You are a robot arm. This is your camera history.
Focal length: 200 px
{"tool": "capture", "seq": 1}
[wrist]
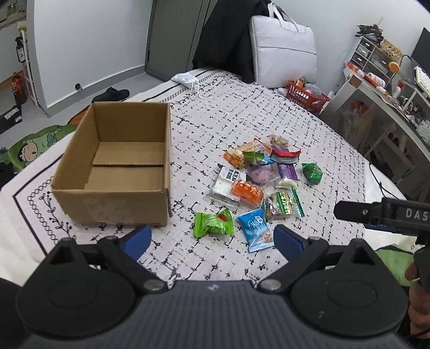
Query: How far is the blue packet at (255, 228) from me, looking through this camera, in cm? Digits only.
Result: 30.6
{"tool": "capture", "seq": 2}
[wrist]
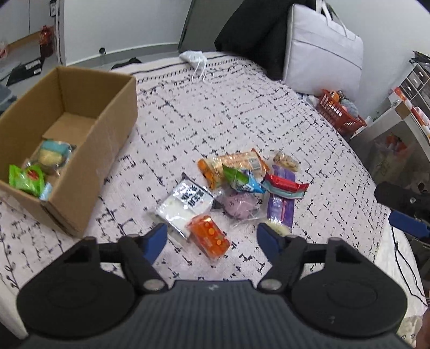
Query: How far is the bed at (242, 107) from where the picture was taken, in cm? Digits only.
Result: 41.2
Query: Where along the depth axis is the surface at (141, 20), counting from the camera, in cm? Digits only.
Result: 100.1
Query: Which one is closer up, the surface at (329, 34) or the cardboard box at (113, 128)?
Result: cardboard box at (113, 128)
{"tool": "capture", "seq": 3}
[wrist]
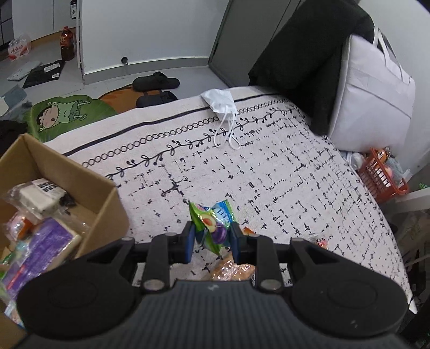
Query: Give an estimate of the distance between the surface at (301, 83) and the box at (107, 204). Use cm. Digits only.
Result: 46.0
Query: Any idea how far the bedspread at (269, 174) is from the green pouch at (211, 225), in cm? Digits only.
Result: 20.9
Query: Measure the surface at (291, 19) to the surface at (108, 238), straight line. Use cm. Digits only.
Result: 57.9
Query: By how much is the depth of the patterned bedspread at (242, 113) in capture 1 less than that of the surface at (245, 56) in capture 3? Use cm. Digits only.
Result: 56.4
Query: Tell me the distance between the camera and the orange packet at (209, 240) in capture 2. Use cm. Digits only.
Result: 21.2
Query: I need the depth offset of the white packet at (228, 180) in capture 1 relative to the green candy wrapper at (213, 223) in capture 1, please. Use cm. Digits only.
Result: 6.8
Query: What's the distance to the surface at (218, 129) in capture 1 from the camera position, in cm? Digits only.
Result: 47.9
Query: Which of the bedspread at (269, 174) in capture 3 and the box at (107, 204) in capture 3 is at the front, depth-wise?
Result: box
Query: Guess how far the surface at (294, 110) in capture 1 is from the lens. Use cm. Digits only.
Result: 62.4
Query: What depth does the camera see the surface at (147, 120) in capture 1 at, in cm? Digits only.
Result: 36.7
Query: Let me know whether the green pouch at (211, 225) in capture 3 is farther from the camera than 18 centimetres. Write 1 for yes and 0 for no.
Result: 0
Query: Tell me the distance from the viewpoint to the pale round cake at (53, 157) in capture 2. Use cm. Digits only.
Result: 20.6
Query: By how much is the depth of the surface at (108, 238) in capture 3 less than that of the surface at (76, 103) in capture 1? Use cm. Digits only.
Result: 95.4
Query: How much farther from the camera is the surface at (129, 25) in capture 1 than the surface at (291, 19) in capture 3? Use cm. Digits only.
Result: 72.7
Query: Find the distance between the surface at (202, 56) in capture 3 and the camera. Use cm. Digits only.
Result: 133.3
